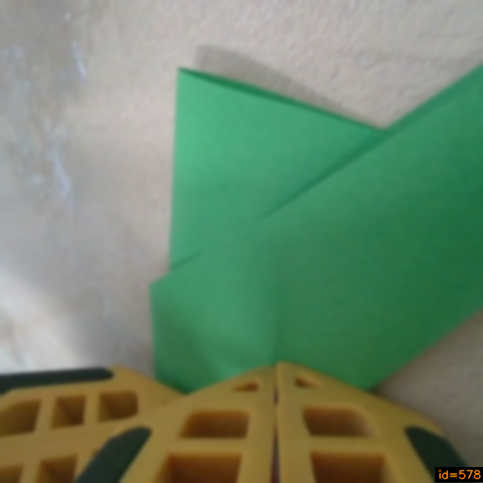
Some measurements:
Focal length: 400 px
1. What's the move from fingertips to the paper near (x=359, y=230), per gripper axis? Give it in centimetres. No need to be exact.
Right: 1 cm, then up: 4 cm, then back: 1 cm
